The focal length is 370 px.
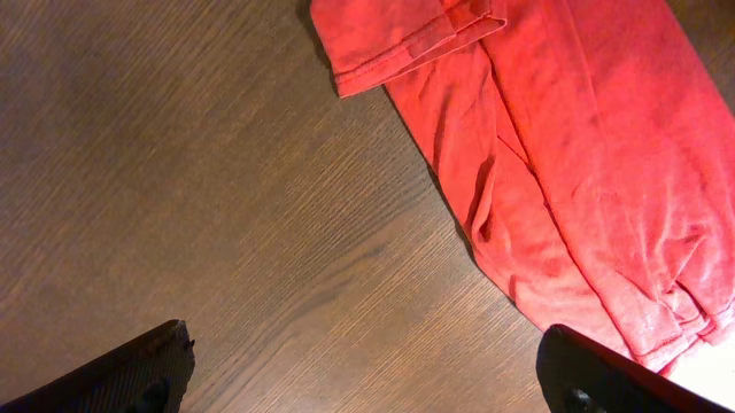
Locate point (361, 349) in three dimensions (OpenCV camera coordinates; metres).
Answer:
(-0.002, 0.117, 0.300)

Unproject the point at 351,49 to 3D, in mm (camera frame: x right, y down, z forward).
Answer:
(-8, -102, 243)

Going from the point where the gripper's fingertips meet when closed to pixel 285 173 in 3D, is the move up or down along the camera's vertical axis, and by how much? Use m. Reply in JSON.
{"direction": "up", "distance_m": 0.057}

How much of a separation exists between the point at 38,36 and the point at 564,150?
1.204 ft

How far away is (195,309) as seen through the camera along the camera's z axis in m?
0.287

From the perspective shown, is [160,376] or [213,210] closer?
[160,376]

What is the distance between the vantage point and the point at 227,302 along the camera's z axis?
0.942 ft

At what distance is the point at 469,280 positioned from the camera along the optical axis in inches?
11.52

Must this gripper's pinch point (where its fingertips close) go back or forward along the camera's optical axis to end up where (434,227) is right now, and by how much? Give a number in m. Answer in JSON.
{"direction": "forward", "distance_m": 0.188}

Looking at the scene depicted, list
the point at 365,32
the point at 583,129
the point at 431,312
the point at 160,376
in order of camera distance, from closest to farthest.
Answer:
1. the point at 160,376
2. the point at 365,32
3. the point at 583,129
4. the point at 431,312

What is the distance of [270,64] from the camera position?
254mm

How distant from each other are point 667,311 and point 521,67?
233mm

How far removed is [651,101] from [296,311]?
0.302 metres

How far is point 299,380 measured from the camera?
11.94 inches

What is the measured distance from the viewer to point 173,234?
0.274 metres

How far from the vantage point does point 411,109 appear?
260mm

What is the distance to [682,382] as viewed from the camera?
31.8 centimetres

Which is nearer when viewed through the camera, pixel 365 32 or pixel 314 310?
pixel 365 32

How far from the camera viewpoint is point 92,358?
0.291m

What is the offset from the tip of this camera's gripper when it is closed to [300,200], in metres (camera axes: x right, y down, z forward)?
(-0.047, -0.038, 0.179)

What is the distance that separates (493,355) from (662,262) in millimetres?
150

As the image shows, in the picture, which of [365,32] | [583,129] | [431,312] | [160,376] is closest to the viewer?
[160,376]

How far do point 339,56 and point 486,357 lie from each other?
10.26 inches

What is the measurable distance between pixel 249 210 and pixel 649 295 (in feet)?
1.054

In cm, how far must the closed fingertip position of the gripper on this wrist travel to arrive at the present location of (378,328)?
21.2

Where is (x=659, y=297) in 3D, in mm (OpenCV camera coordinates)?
(238, 75, 297)

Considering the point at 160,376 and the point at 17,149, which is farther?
the point at 17,149
